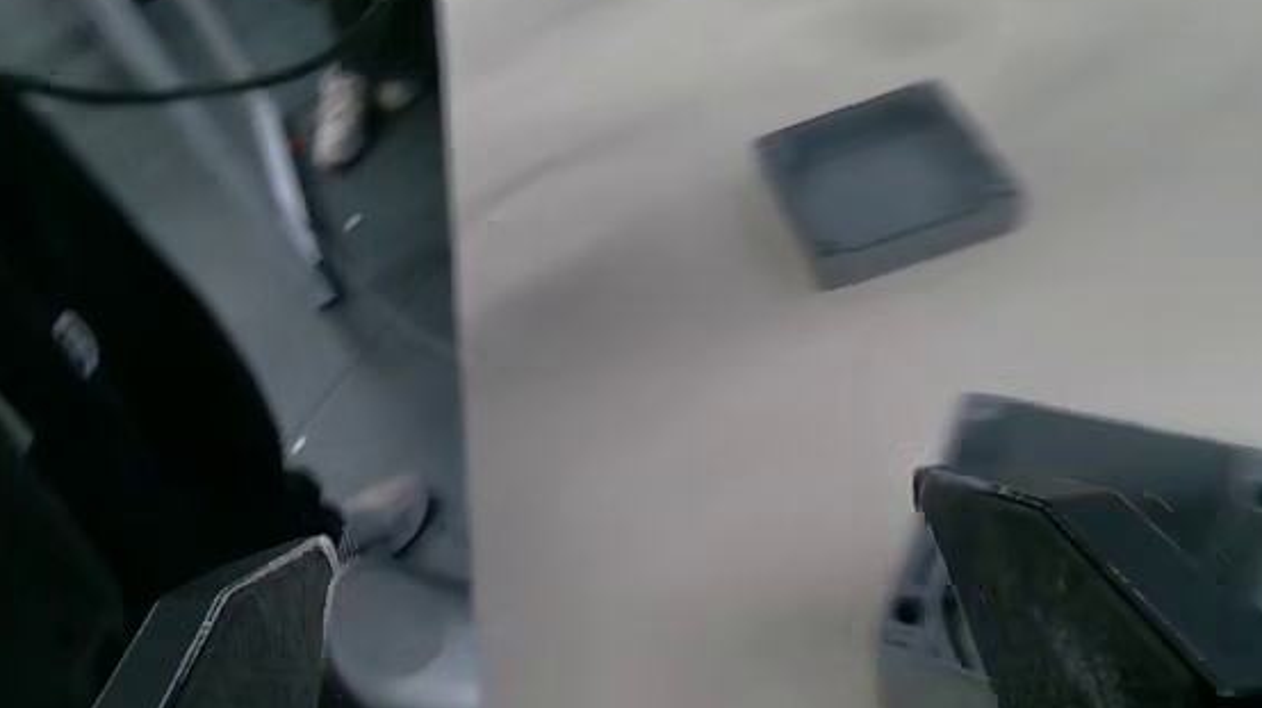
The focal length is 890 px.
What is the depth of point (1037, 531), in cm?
8.1
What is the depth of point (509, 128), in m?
0.425
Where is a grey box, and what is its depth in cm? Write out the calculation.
Position in the image: (887, 180)
Edge pixels: (789, 217), (987, 149)
Apparent size = √((987 - 789)² + (217 - 149)²) = 209 px
True size ≈ 7.8 cm
Depth = focal length · true size / apparent size = 890 · 7.8 / 209 = 33.2 cm
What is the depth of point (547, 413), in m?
0.321
